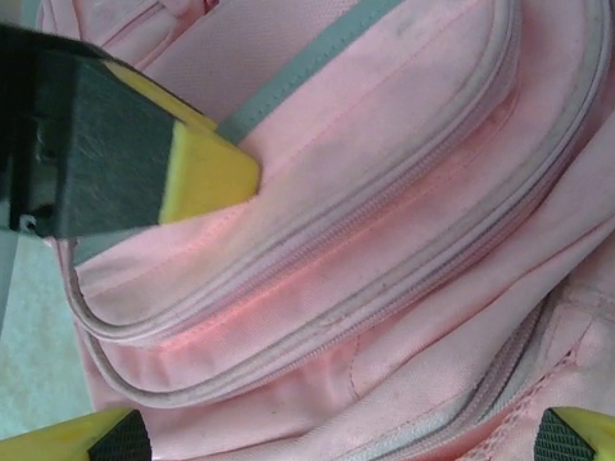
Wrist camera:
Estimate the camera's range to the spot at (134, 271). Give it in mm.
The spot at (134, 271) sits about 211 millimetres away.
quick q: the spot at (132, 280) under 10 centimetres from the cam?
no
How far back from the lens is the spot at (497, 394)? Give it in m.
It's roughly 0.127 metres from the lens.
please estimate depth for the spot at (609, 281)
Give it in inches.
The camera is 5.0 inches from the spot at (609, 281).
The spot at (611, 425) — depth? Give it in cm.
It's 7.7 centimetres away.
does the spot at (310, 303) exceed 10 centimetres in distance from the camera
yes
